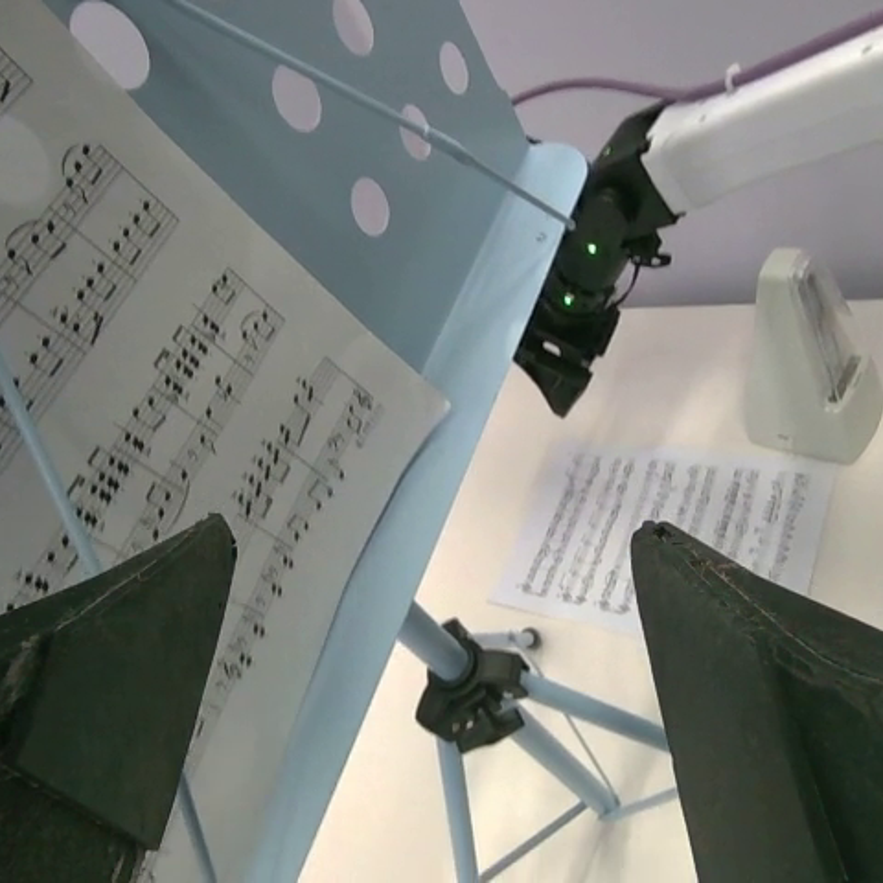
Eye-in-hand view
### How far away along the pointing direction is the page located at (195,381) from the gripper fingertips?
5.9 centimetres or so.

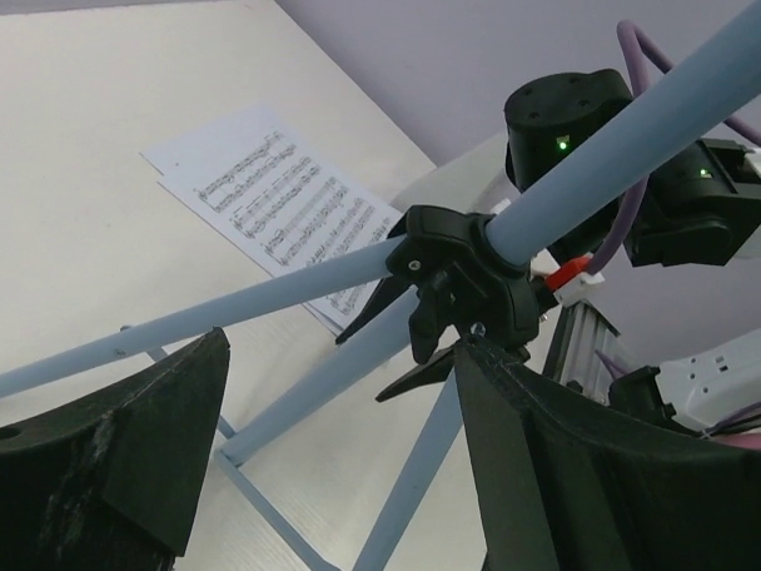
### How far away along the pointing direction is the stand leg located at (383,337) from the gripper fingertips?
4.2 centimetres or so.

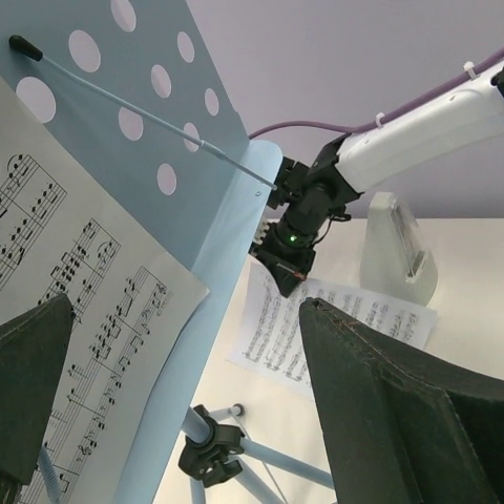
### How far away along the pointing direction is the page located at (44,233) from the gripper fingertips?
4.6 centimetres or so.

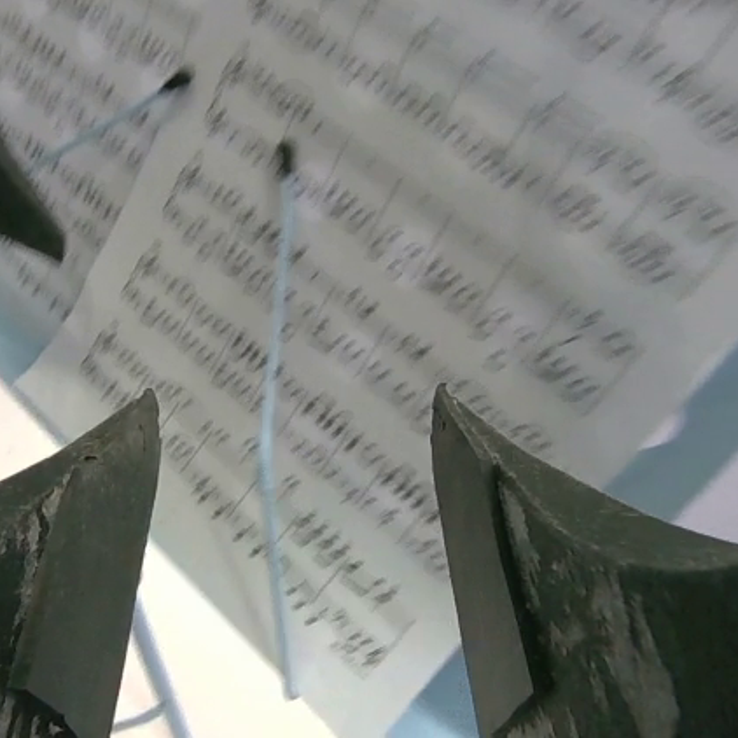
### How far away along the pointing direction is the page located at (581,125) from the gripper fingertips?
8.8 centimetres or so.

